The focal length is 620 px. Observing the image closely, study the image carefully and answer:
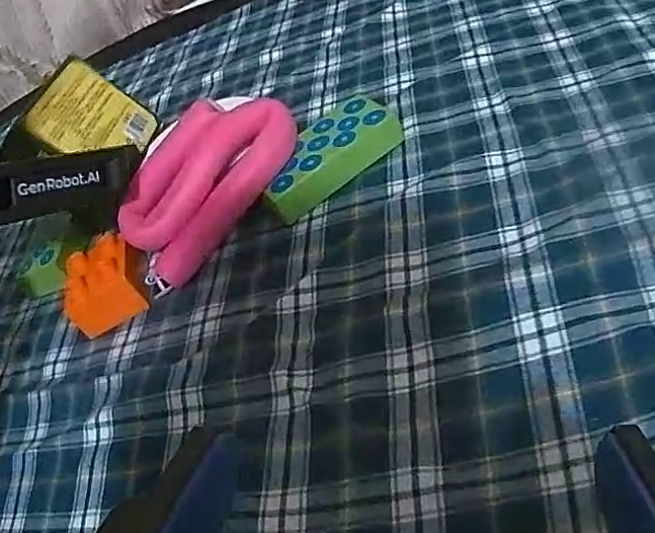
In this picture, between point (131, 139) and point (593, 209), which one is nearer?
point (593, 209)

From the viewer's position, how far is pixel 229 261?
0.788 ft

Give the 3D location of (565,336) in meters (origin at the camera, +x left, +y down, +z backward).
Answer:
(-0.065, 0.019, -0.161)

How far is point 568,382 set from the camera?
6.02 inches

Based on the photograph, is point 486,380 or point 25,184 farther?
point 25,184

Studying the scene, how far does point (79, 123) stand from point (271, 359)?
0.520 feet

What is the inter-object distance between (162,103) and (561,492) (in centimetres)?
32.2

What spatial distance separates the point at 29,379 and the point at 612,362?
0.742ft

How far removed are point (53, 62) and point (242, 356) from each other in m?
0.438

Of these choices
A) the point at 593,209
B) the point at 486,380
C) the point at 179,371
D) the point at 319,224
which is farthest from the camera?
the point at 319,224

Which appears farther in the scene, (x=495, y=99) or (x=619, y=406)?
(x=495, y=99)

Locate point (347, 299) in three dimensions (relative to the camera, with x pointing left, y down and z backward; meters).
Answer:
(-0.007, 0.011, -0.203)

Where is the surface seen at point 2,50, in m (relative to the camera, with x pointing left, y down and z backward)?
(0.304, -0.194, -0.494)

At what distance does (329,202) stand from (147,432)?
10.9 cm

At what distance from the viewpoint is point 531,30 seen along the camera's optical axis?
271 millimetres

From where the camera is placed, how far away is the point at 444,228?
0.207m

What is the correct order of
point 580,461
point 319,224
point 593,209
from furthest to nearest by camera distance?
1. point 319,224
2. point 593,209
3. point 580,461

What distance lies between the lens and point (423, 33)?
30.4cm

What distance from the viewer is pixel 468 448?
15.3 centimetres

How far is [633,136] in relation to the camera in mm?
199

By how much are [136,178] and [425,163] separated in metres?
0.115

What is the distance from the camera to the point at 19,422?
0.756 ft

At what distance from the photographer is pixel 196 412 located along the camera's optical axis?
0.646ft
